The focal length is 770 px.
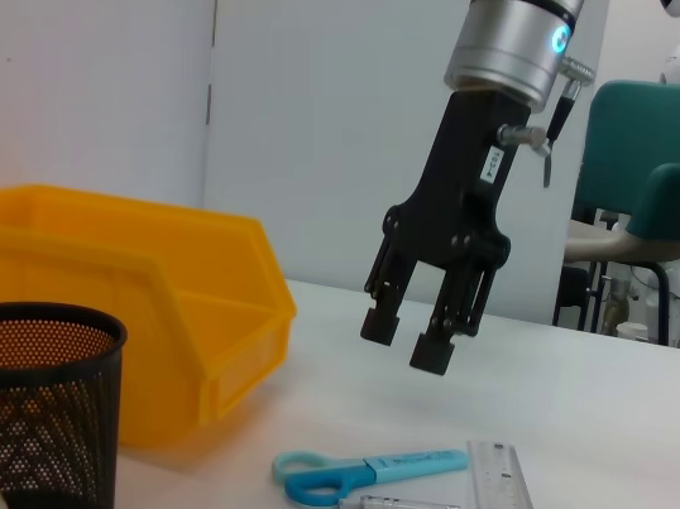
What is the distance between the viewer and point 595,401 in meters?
0.606

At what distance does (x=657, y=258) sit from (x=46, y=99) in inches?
46.62

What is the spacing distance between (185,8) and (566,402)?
1.709ft

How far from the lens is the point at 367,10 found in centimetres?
79.6

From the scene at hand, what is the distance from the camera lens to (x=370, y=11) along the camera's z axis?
0.795 meters

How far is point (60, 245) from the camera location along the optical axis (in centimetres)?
42.6

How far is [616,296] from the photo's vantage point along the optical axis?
94.22 inches

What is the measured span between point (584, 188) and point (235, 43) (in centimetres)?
118.7

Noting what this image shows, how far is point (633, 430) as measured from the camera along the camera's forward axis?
55.9 cm

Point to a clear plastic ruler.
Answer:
(502, 486)

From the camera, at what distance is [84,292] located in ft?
1.410

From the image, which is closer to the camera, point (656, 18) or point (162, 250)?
point (162, 250)

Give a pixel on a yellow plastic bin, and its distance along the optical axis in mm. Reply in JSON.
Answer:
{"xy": [128, 302], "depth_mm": 422}

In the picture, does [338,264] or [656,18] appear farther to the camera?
[656,18]

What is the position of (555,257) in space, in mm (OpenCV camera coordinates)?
(223, 3, 803)

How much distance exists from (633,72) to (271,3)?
1.794m

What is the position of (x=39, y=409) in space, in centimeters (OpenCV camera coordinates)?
(-11.6, 6.0, 29.9)

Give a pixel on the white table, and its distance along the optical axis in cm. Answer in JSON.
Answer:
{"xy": [645, 430], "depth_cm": 56.1}

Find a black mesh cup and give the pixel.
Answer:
(25, 416)

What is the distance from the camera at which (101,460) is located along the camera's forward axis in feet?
1.080

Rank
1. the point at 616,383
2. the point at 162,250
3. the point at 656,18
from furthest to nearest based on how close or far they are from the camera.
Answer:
the point at 656,18
the point at 616,383
the point at 162,250
